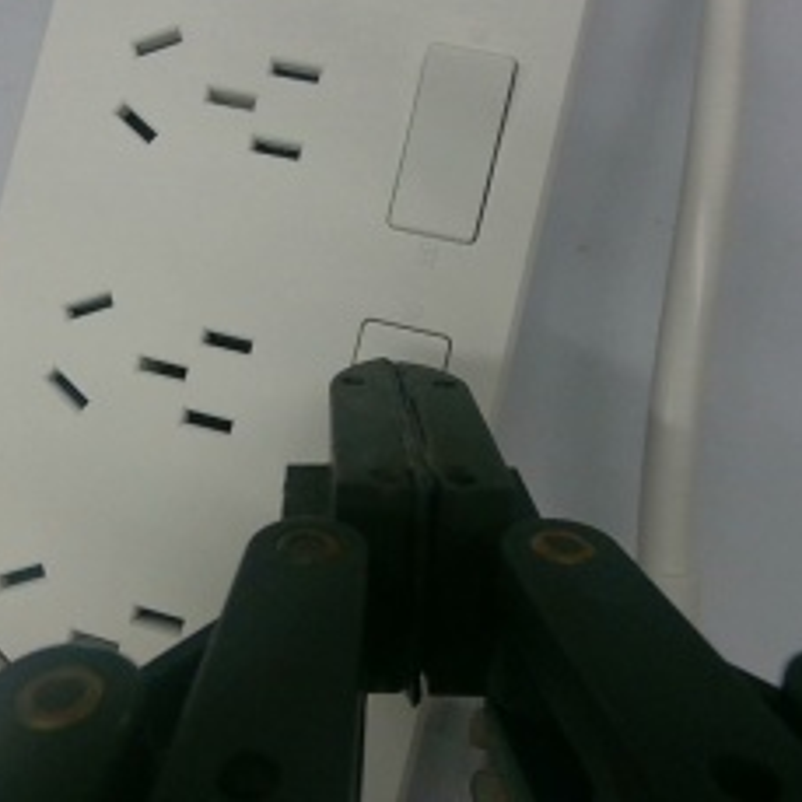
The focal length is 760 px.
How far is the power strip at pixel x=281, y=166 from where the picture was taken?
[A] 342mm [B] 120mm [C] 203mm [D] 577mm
[B] 120mm
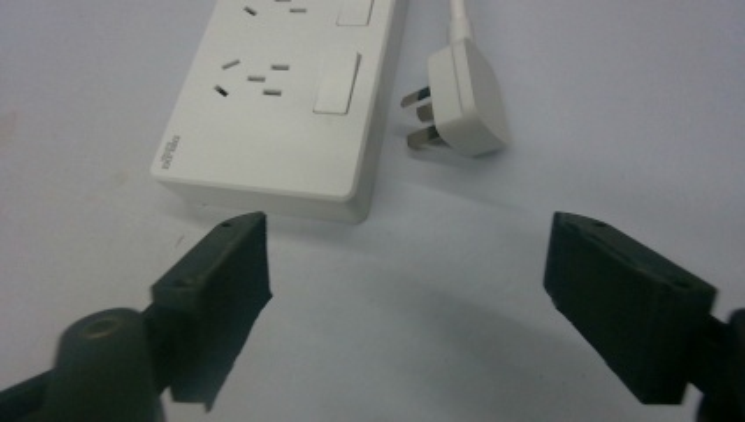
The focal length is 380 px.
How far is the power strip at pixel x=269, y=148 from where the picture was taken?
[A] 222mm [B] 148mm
[B] 148mm
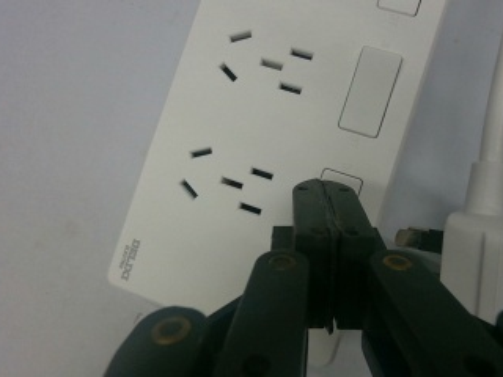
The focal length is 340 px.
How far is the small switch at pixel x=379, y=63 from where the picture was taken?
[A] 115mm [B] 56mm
[A] 115mm
